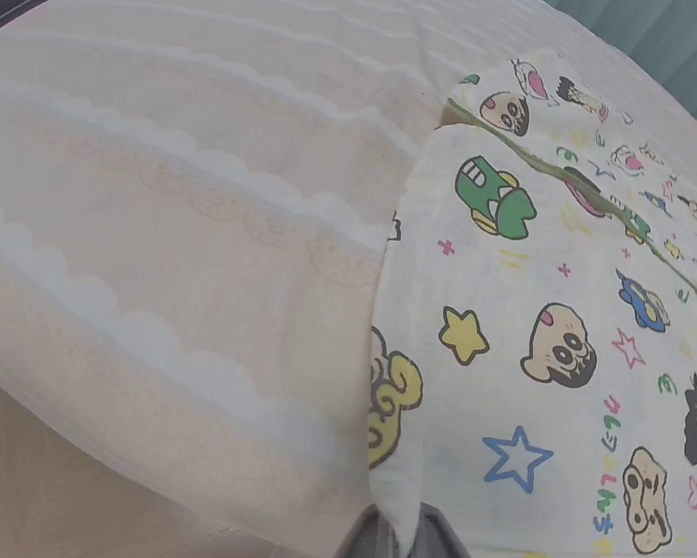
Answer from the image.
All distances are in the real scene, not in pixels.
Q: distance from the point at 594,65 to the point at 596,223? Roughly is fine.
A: 588 mm
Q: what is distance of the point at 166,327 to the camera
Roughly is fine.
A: 106 mm
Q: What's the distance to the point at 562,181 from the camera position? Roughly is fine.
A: 178 mm
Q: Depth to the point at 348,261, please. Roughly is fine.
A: 127 mm
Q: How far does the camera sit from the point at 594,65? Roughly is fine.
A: 481 mm
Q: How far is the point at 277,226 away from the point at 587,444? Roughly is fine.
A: 159 mm
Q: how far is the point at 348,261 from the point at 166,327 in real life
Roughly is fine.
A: 69 mm
